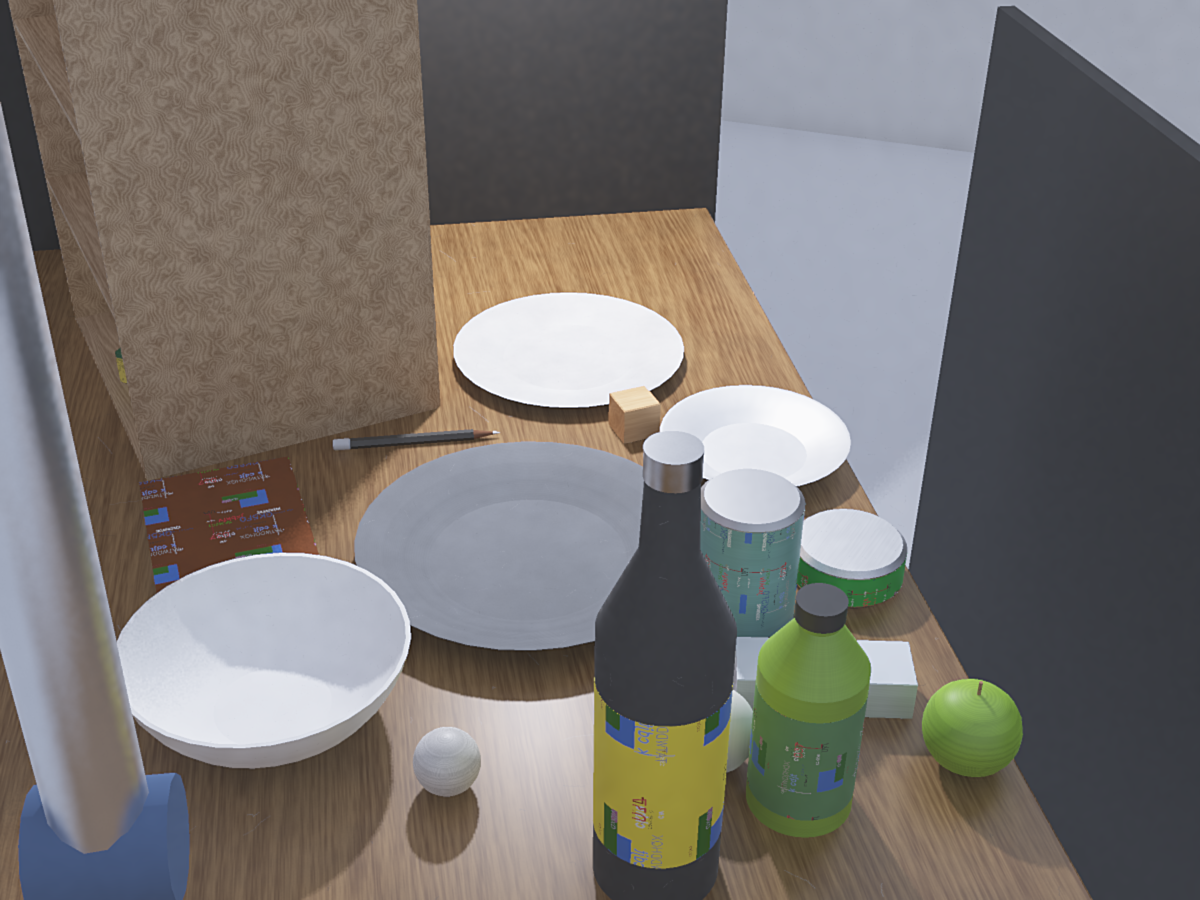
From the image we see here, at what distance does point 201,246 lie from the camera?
1.141 meters

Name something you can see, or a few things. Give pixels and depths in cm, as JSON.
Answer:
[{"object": "can", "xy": [753, 546], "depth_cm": 100.1}, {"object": "plate", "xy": [762, 432], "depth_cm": 128.6}]

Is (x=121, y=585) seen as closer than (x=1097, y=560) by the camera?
Yes

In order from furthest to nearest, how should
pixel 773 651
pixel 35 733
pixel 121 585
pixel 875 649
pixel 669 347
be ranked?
1. pixel 669 347
2. pixel 121 585
3. pixel 875 649
4. pixel 773 651
5. pixel 35 733

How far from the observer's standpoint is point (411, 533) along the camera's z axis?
1150 mm

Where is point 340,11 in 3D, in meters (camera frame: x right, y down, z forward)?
(-0.193, -0.325, 1.098)

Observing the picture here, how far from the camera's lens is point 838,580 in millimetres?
1078

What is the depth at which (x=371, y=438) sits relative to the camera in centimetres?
126.3

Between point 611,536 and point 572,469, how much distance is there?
0.083m

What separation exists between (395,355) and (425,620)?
30.6 cm

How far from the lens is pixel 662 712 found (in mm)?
773

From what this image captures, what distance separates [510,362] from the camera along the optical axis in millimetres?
1382

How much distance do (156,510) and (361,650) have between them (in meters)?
0.248

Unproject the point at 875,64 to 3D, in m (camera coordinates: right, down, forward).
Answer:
(0.666, -0.932, 3.578)

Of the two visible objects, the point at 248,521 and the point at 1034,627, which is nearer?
the point at 248,521

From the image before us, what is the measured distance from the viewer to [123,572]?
1122 mm

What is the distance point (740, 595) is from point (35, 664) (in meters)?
0.552

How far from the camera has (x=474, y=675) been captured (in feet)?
3.379
